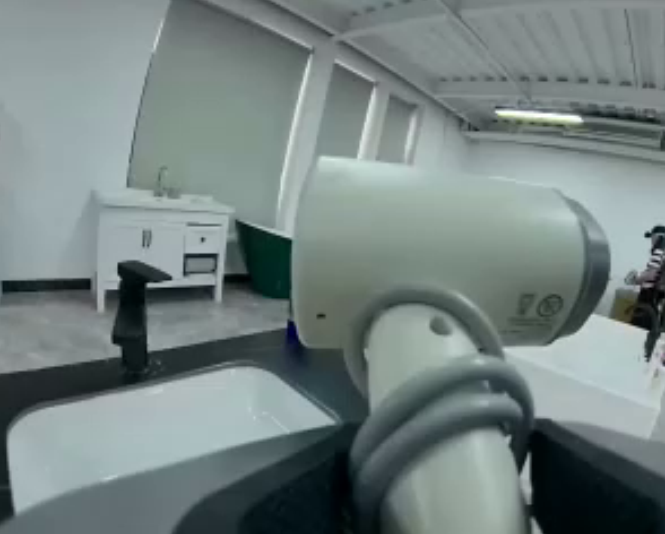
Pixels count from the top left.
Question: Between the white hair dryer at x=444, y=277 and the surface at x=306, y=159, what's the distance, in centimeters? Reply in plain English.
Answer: Roughly 363 centimetres in a straight line.

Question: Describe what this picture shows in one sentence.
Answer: A pale hair dryer with its grey cord wrapped around it is held up close to the camera, with a black counter, a white sink, a white cabinet and a dark green tub in the room behind.

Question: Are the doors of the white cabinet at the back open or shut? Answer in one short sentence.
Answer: The cabinet doors are shut.

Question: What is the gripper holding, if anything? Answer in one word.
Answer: Hairdryer

